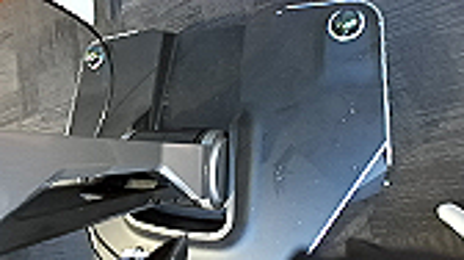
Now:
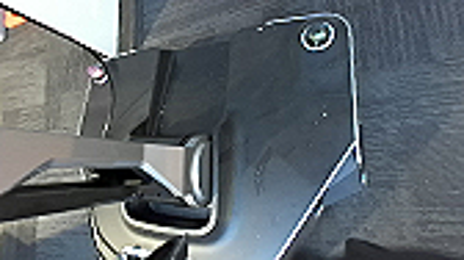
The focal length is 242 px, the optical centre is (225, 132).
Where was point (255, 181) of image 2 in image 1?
[274, 181]
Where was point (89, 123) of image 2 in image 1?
[83, 111]
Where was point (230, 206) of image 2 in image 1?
[247, 208]
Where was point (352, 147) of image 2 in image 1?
[382, 149]
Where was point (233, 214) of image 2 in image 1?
[250, 217]
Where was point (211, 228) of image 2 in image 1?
[227, 231]
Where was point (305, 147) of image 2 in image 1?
[330, 147]
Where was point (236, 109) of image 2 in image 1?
[252, 102]
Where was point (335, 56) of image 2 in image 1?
[365, 47]
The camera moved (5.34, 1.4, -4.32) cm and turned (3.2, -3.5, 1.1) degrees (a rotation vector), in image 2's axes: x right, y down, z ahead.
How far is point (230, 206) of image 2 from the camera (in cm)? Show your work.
Match in image 1: (247, 208)
Lens distortion: small
Corrected for the turn = (247, 208) rotated by (-3.2, 3.5, -1.1) degrees = (264, 223)
Parallax in x = 264 − 230 = 34 px
Pixels from centre = 264 − 225 = 39 px
Depth = (focal length × move right − pixels from centre × move ahead) / parallax = (242 × 5.34 − 39 × (-4.32)) / 34 = (1292.28 − (-168.48)) / 34 = 1460.76 / 34 = 43.0 cm
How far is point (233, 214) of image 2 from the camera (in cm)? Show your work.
Match in image 1: (250, 217)
Lens distortion: small
Corrected for the turn = (250, 217) rotated by (-3.2, 3.5, -1.1) degrees = (268, 233)
Parallax in x = 268 − 233 = 35 px
Pixels from centre = 268 − 225 = 43 px
Depth = (focal length × move right − pixels from centre × move ahead) / parallax = (242 × 5.34 − 43 × (-4.32)) / 35 = (1292.28 − (-185.76)) / 35 = 1478.04 / 35 = 42.2 cm
